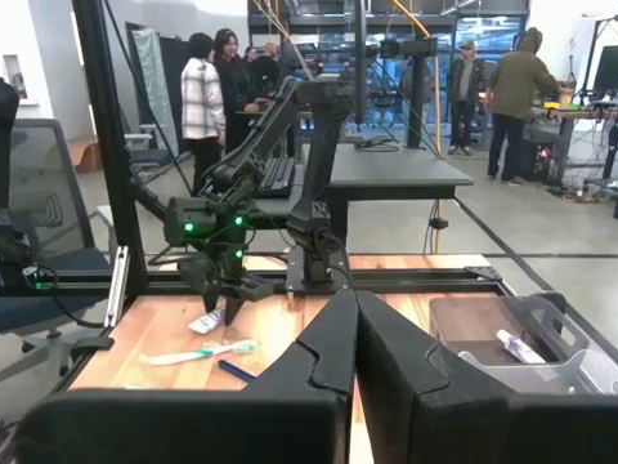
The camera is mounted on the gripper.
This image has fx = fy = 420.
1. distance from camera to the point at [603, 321] (centimetres)?
219 cm
2. distance from camera to the point at [600, 110] (centimetres)?
378 cm
3. distance from camera to the point at [483, 192] (centimetres)?
445 cm
4. distance from camera to the point at [31, 77] (centimetres)?
455 cm
5. distance from camera to the point at [617, 254] (centimetres)?
297 cm
6. distance from camera to the point at [581, 349] (centimetres)?
53 cm
7. please estimate depth for the point at [197, 251]
Report lengths in centimetres.
70 cm
